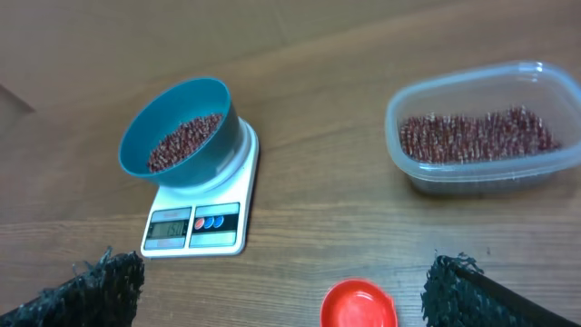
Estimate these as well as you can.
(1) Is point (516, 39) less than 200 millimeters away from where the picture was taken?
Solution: No
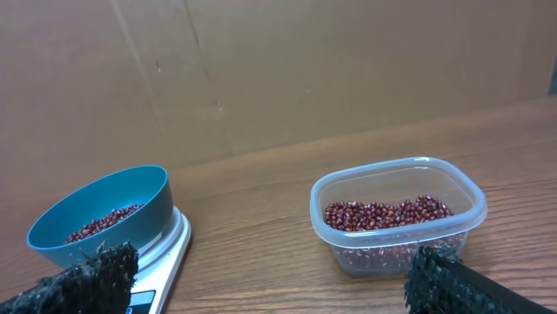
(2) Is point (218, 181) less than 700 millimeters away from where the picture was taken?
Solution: Yes
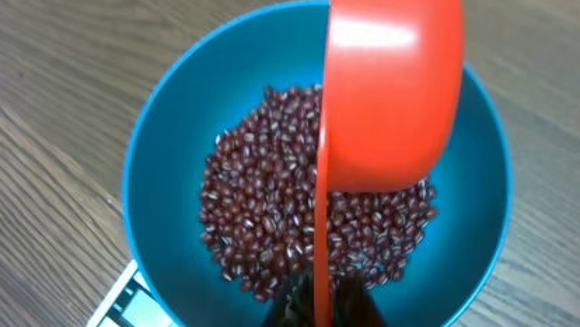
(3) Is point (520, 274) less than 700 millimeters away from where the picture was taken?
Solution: Yes
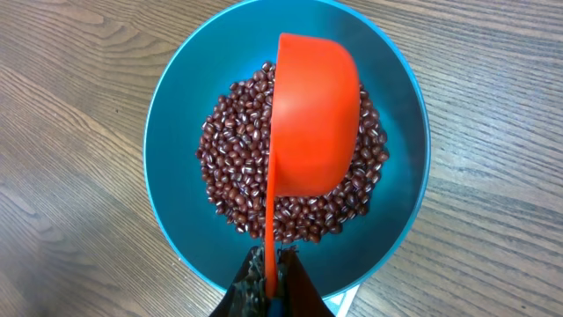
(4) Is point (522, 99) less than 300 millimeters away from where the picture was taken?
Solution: Yes
